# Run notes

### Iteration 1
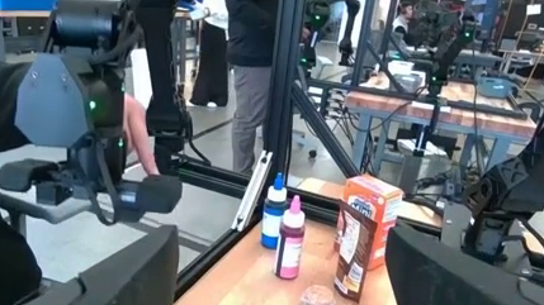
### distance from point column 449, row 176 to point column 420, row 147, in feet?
1.5


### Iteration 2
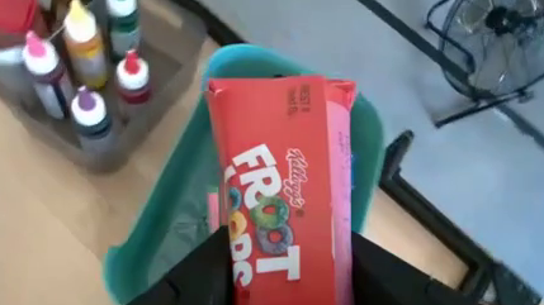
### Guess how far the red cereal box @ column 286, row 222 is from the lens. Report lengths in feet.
0.3

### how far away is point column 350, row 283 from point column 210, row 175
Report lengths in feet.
1.2

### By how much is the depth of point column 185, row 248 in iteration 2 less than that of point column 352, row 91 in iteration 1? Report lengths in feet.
5.5

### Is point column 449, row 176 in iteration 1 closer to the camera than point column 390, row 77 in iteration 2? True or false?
false

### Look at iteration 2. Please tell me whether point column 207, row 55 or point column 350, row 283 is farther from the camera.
point column 207, row 55

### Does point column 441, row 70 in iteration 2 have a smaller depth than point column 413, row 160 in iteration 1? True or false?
true

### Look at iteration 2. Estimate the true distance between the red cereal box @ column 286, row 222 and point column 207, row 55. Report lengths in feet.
1.6

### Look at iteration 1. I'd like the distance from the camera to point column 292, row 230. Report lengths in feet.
1.8

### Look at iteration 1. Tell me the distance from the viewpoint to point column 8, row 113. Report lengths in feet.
1.5

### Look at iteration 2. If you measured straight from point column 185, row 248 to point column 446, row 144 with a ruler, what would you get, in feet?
4.9

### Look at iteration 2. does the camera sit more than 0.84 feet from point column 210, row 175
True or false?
true

